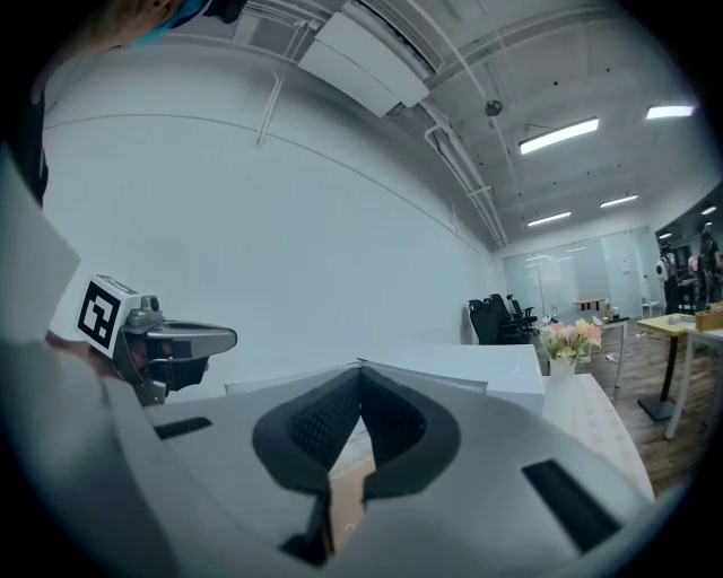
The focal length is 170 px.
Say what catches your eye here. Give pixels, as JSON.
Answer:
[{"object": "flowers", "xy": [571, 338]}]

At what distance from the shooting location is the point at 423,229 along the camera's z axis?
1622 millimetres

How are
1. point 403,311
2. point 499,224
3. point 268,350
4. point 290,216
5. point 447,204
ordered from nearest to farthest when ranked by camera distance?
point 268,350 → point 290,216 → point 403,311 → point 447,204 → point 499,224

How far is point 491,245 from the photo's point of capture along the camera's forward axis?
4394 millimetres

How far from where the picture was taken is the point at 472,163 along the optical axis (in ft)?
5.366

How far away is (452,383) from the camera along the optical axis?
281 mm

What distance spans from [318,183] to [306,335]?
83.4cm

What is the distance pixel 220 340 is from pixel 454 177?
12.404 ft

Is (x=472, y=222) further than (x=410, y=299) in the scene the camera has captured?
Yes

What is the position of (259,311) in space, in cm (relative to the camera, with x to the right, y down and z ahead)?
(-41.0, 9.9, 62.2)

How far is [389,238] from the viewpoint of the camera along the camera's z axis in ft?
4.033

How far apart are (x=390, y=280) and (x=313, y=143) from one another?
1052 millimetres

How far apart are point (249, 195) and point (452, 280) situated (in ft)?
6.876

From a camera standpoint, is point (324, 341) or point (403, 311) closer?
point (324, 341)

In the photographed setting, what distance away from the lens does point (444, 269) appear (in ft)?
6.011

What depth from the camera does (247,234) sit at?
623 mm

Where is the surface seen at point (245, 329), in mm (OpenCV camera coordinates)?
(-446, 165, 576)

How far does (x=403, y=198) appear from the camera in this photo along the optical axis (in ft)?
4.861
